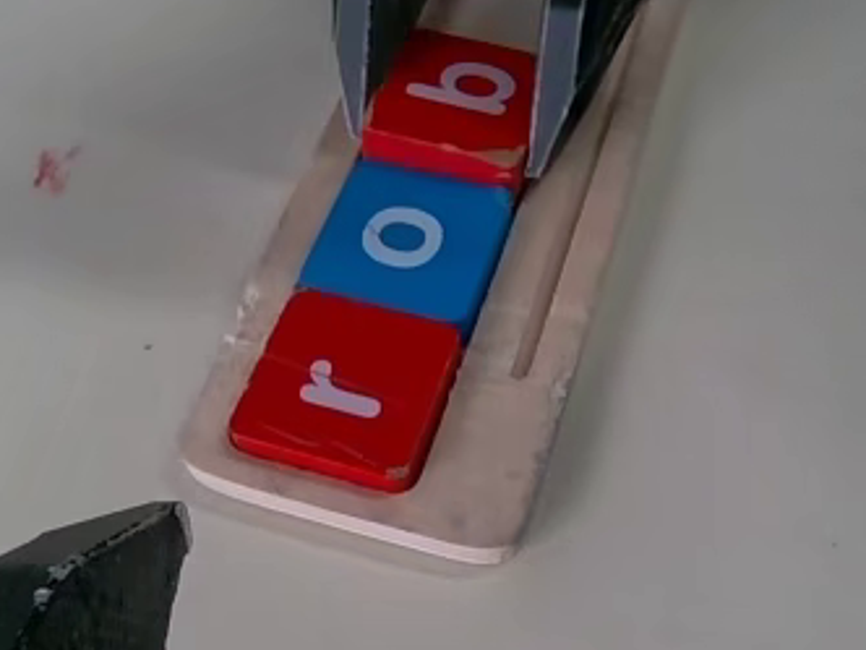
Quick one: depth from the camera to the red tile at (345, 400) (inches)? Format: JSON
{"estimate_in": 6.6}
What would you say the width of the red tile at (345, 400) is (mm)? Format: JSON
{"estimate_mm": 31}
